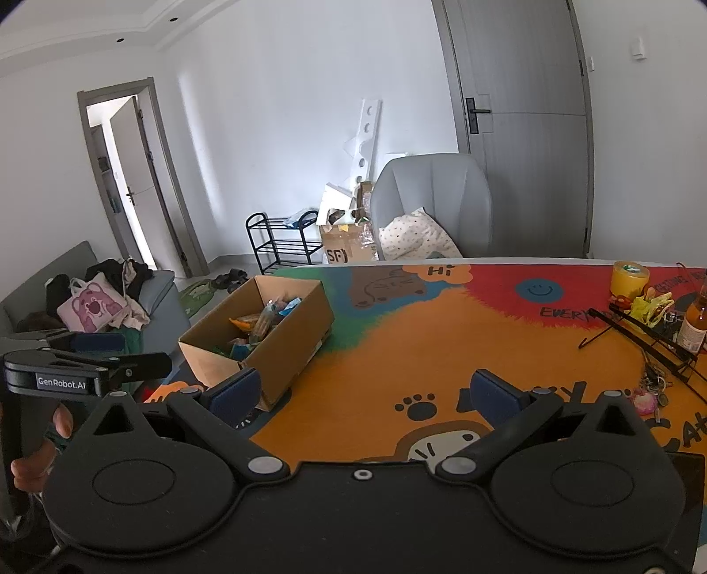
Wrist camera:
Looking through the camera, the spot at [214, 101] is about 7.2 feet away.
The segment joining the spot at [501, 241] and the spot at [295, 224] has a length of 4.5 feet.
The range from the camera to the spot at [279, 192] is 8.1 feet.
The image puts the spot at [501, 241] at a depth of 6.8 feet.
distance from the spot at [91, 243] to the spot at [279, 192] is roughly 5.2 feet
